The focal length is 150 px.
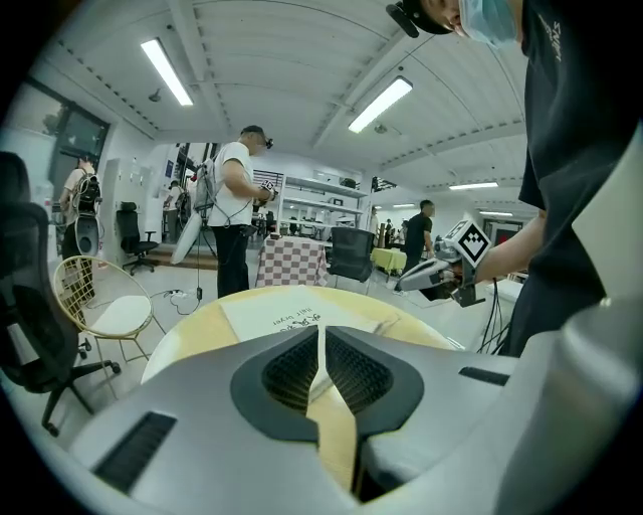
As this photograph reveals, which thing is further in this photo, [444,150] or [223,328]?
[444,150]

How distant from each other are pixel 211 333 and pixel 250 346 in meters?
0.245

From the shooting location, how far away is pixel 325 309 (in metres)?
0.382

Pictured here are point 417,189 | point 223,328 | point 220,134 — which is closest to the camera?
point 223,328

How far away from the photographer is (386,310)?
423mm

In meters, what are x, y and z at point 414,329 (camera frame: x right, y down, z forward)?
(0.236, 0.194, 0.330)

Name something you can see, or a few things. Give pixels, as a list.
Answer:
- bag (201, 191)

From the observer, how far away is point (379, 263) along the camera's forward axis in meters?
3.396

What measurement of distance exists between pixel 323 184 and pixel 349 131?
4.036 feet

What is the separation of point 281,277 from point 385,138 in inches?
129.19

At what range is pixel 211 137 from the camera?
2.472 metres

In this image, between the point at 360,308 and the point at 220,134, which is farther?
the point at 220,134

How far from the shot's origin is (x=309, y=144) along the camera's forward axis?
3248 millimetres

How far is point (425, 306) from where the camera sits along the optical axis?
2129 millimetres

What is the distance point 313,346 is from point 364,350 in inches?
1.40

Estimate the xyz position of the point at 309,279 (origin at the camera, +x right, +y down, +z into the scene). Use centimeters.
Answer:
(-13.5, 28.2, 164.7)

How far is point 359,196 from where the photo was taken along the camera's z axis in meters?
3.573

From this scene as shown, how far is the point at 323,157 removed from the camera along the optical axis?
149.37 inches
